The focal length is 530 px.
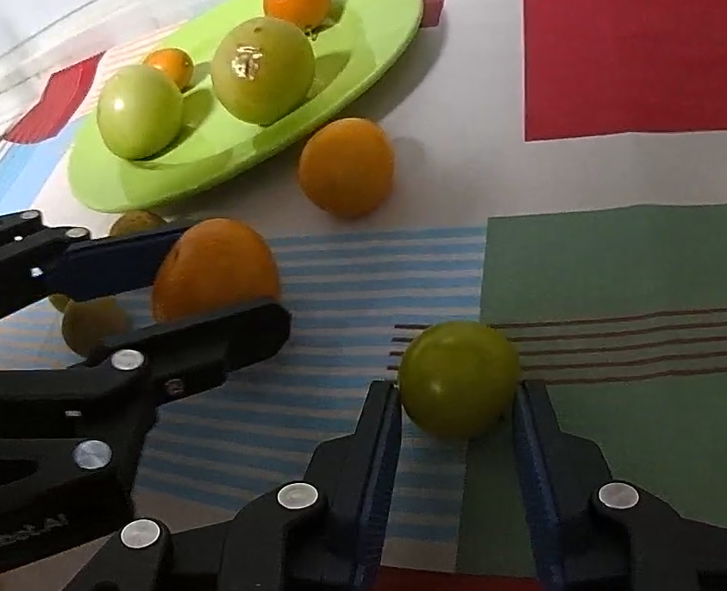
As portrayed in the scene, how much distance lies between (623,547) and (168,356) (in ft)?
0.339

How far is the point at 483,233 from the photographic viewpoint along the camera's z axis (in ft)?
0.553

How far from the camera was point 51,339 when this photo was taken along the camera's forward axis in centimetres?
21.9

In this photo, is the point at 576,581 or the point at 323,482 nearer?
the point at 576,581

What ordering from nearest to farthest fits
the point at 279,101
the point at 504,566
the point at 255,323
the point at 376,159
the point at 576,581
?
1. the point at 576,581
2. the point at 504,566
3. the point at 255,323
4. the point at 376,159
5. the point at 279,101

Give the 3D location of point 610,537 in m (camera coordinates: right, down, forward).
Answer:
(0.036, 0.039, 0.070)

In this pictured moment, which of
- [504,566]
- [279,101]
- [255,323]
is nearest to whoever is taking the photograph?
[504,566]

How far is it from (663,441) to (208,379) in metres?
0.112

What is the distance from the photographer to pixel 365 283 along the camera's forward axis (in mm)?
174

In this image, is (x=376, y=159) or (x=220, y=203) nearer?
(x=376, y=159)

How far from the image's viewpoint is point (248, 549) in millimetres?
71

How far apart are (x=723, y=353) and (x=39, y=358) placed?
266 mm

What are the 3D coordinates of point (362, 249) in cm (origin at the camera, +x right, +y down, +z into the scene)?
(0.0, -1.6, 18.2)

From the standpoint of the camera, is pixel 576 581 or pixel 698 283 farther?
pixel 698 283

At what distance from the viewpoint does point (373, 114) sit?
0.746 ft

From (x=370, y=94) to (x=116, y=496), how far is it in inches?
8.13

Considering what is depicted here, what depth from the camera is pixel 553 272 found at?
5.96 inches

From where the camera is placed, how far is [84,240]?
152 millimetres

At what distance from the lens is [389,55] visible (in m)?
0.214

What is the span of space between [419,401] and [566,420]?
0.039 metres

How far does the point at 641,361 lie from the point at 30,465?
0.470 feet

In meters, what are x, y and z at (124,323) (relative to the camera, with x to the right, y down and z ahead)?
(-0.095, 0.012, 0.195)

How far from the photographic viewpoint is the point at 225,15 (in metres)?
0.332
